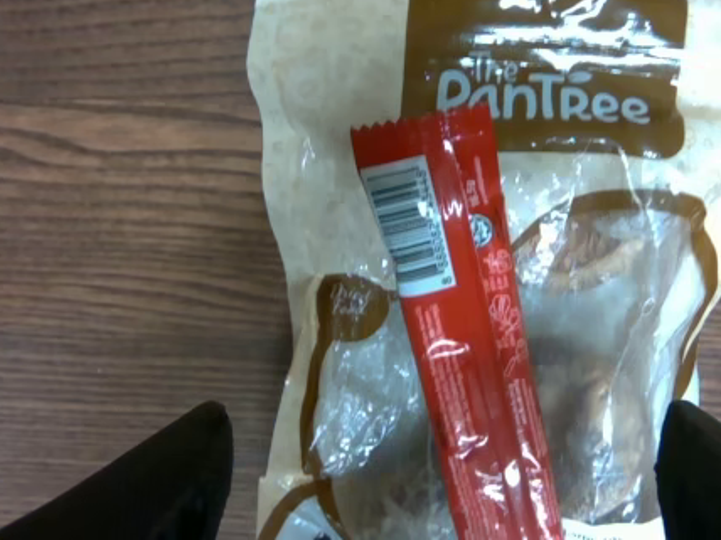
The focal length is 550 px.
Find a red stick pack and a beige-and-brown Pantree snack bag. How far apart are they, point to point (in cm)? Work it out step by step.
Red stick pack: at (459, 293), depth ≈ 13.5 cm
Beige-and-brown Pantree snack bag: at (634, 44), depth ≈ 13.5 cm
Offset in the image plane ≈ 7.6 cm
Depth offset = 13.5 − 13.5 = 0.0 cm
Distance = √(offset in the image plane² + depth offset²) = √(7.6² + 0.0²) = 7.6 cm
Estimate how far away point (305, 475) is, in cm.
16.4
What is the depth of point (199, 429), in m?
0.083
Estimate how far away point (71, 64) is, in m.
0.157
